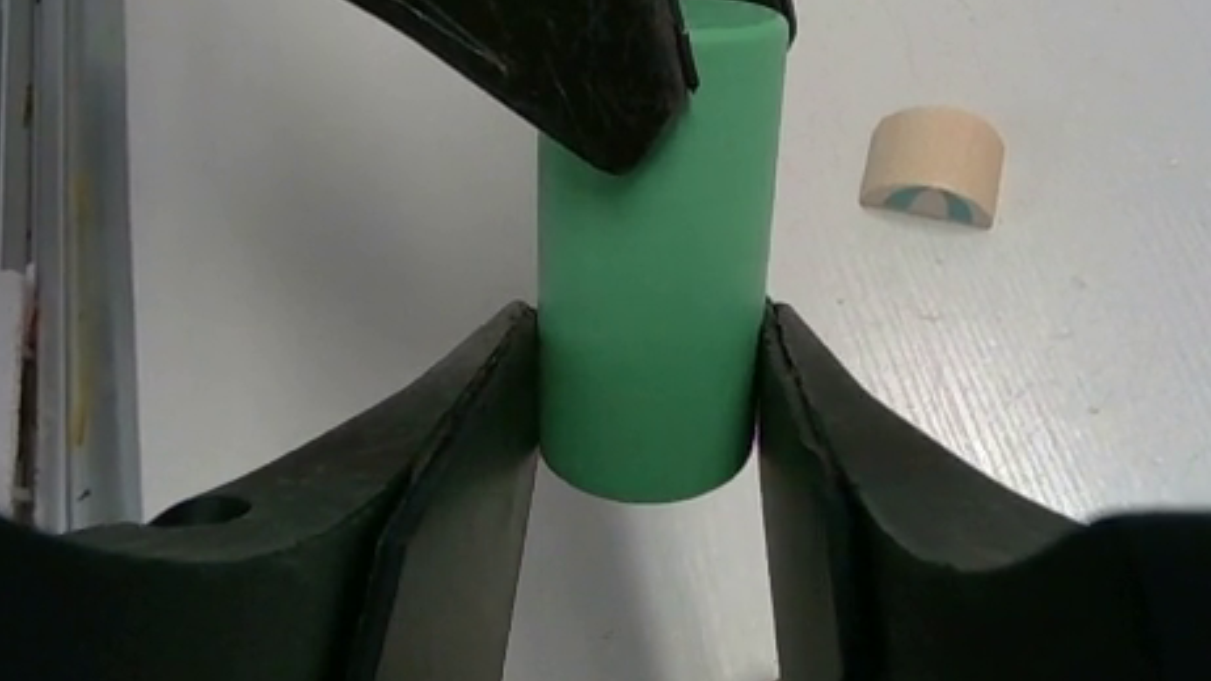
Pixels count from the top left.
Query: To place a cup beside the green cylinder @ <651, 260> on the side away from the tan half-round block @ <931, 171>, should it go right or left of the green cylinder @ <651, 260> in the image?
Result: left
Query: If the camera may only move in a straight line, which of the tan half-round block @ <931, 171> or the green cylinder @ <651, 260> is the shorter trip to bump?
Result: the green cylinder
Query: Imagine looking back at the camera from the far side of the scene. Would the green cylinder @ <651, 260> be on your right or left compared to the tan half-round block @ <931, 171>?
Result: right
